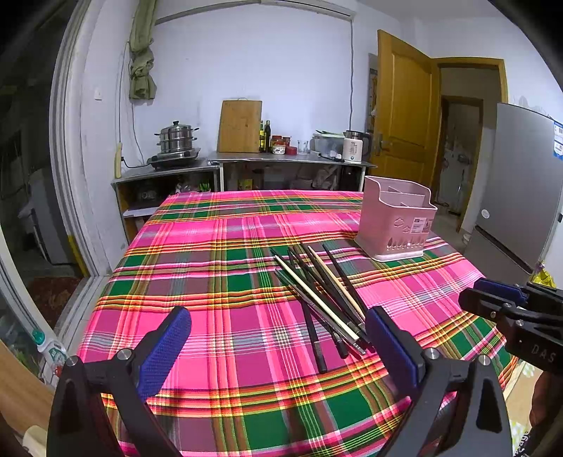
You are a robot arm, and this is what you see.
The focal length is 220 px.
farther from lens, the spot at (303, 203) or the spot at (331, 82) = spot at (331, 82)
depth of the spot at (440, 150) (m) = 2.44
the spot at (259, 124)/the spot at (128, 192) closer to camera = spot at (128, 192)
the spot at (405, 402) camera depth (m) = 0.15
the spot at (286, 89) depth (from camera) (m) = 1.43
